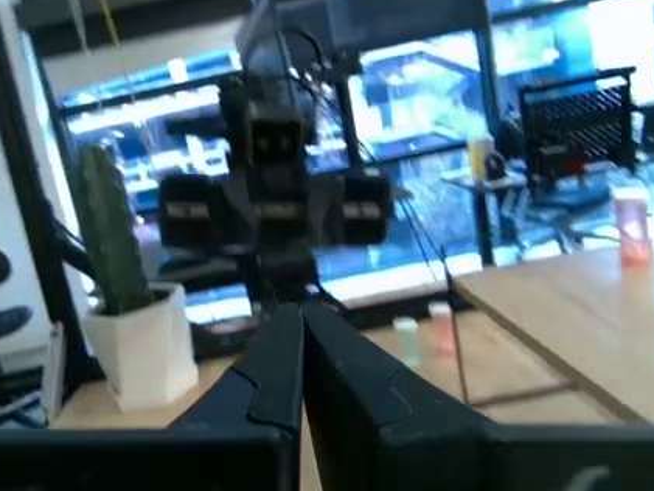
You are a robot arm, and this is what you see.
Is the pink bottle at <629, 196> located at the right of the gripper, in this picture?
Yep
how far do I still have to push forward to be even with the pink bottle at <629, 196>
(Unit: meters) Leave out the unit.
0.318
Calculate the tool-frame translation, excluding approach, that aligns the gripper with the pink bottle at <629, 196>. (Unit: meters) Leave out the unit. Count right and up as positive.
[0.306, -0.062]
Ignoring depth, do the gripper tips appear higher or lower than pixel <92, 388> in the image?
Higher
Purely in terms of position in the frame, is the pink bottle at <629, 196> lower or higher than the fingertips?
Higher
